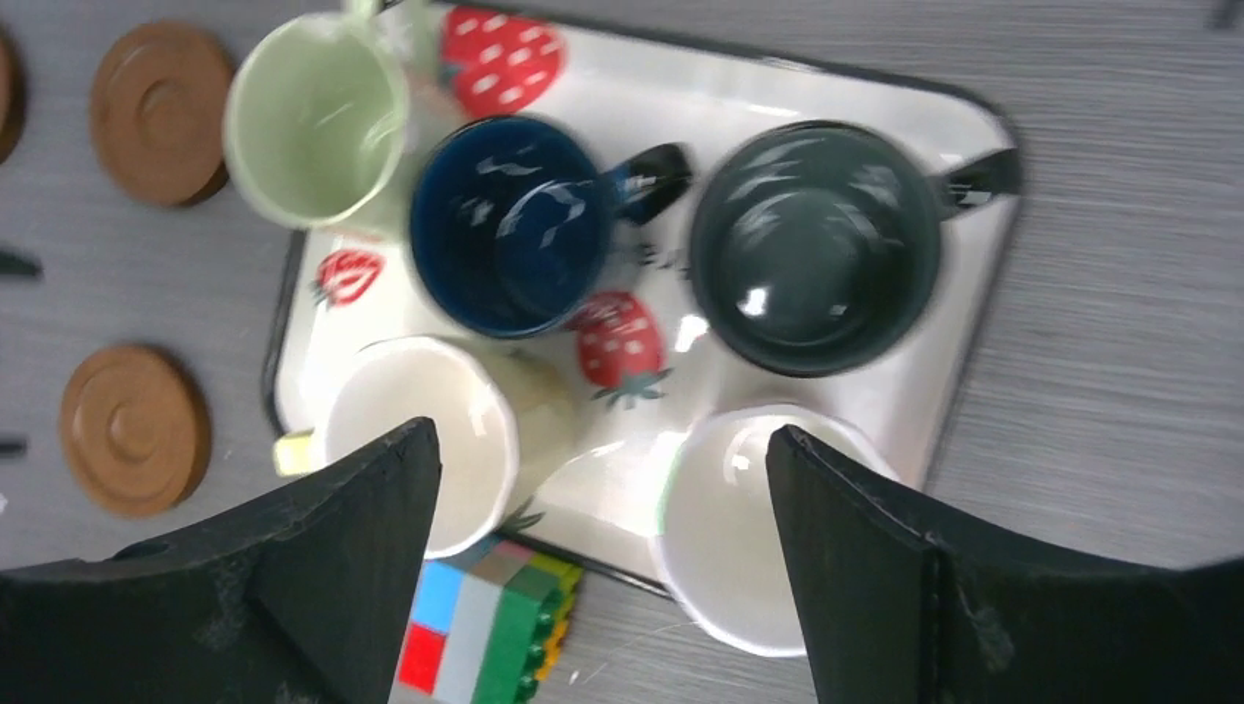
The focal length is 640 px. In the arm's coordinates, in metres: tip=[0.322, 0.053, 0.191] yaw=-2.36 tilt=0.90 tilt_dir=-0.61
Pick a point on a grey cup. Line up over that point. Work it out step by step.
Grey cup: pixel (813, 242)
Where the gripper would land: (685, 397)
Offset right in the picture: about 0.063 m
Offset up in the picture: about 0.073 m
Picture right, in the arm's axes = (cos(yaw), sin(yaw)) = (cos(-2.36), sin(-2.36)) = (-0.710, -0.704)
Picture up, in the arm's axes = (-sin(yaw), cos(yaw)) = (0.704, -0.710)
Move = offset right * picture right + offset up * picture up = 0.063 * (-0.710, -0.704) + 0.073 * (0.704, -0.710) = (0.007, -0.096) m
Target = tip + move = (0.322, 0.053) + (0.007, -0.096) = (0.329, -0.043) m
Length of the move = sqrt(0.007^2 + (-0.096)^2) = 0.096 m
Lined up to begin with (within 0.02 m)? 0.096 >= 0.02, so no
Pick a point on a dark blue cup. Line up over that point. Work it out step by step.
Dark blue cup: pixel (515, 220)
Where the gripper would land: (685, 397)
Offset right in the picture: about -0.081 m
Offset up in the picture: about 0.089 m
Picture right, in the arm's axes = (cos(yaw), sin(yaw)) = (cos(-2.36), sin(-2.36)) = (-0.710, -0.704)
Picture up, in the arm's axes = (-sin(yaw), cos(yaw)) = (0.704, -0.710)
Move = offset right * picture right + offset up * picture up = -0.081 * (-0.710, -0.704) + 0.089 * (0.704, -0.710) = (0.120, -0.006) m
Target = tip + move = (0.322, 0.053) + (0.120, -0.006) = (0.442, 0.047) m
Length of the move = sqrt(0.120^2 + (-0.006)^2) = 0.120 m
Lined up to begin with (within 0.02 m)? 0.120 >= 0.02, so no
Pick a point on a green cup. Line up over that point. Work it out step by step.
Green cup: pixel (316, 119)
Where the gripper would land: (685, 397)
Offset right in the picture: about -0.170 m
Offset up in the picture: about 0.135 m
Picture right, in the arm's axes = (cos(yaw), sin(yaw)) = (cos(-2.36), sin(-2.36)) = (-0.710, -0.704)
Picture up, in the arm's axes = (-sin(yaw), cos(yaw)) = (0.704, -0.710)
Move = offset right * picture right + offset up * picture up = -0.170 * (-0.710, -0.704) + 0.135 * (0.704, -0.710) = (0.216, 0.024) m
Target = tip + move = (0.322, 0.053) + (0.216, 0.024) = (0.538, 0.077) m
Length of the move = sqrt(0.216^2 + 0.024^2) = 0.217 m
Lined up to begin with (within 0.02 m)? 0.217 >= 0.02, so no
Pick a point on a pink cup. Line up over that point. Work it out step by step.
Pink cup: pixel (741, 536)
Where the gripper would land: (685, 397)
Offset right in the picture: about 0.031 m
Offset up in the picture: about -0.047 m
Picture right, in the arm's axes = (cos(yaw), sin(yaw)) = (cos(-2.36), sin(-2.36)) = (-0.710, -0.704)
Picture up, in the arm's axes = (-sin(yaw), cos(yaw)) = (0.704, -0.710)
Move = offset right * picture right + offset up * picture up = 0.031 * (-0.710, -0.704) + (-0.047) * (0.704, -0.710) = (-0.055, 0.012) m
Target = tip + move = (0.322, 0.053) + (-0.055, 0.012) = (0.267, 0.065) m
Length of the move = sqrt((-0.055)^2 + 0.012^2) = 0.056 m
Lined up to begin with (within 0.02 m)? 0.056 >= 0.02, so no
